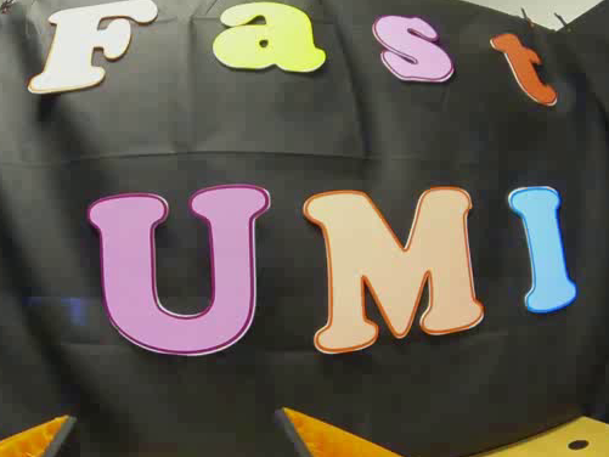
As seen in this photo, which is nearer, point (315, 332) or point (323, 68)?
point (315, 332)

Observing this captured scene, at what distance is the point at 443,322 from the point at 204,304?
1.396 feet

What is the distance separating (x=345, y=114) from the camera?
0.725m

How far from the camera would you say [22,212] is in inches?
21.90

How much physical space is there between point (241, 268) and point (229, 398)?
25.2 cm

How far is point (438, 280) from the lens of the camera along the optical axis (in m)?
0.675

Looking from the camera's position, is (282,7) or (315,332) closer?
(315,332)

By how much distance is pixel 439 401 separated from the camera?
2.059 feet

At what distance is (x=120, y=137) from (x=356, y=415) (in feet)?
2.309

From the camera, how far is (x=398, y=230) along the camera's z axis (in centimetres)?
68.2

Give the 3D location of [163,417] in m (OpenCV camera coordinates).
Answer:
(-0.220, 0.374, 0.565)

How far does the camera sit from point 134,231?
0.602 meters

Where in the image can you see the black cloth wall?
(251, 384)

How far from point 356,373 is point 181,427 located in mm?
319

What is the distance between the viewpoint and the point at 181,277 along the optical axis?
1.984ft

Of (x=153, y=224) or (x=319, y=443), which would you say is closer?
(x=319, y=443)

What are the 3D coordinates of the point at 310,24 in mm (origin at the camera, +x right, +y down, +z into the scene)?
(51, -515, 776)

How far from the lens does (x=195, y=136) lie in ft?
2.158
